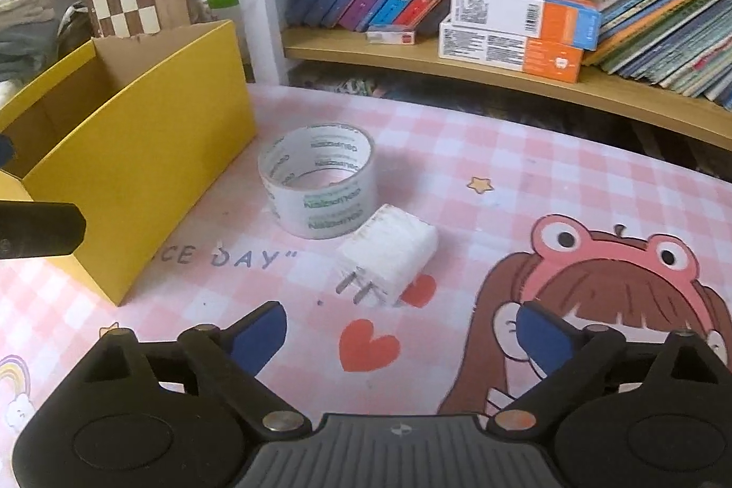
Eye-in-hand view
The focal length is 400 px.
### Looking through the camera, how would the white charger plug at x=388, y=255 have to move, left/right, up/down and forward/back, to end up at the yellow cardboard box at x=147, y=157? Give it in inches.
6.6 inches to the left, 2.4 inches up, 0.3 inches forward.

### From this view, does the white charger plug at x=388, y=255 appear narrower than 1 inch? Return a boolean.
False

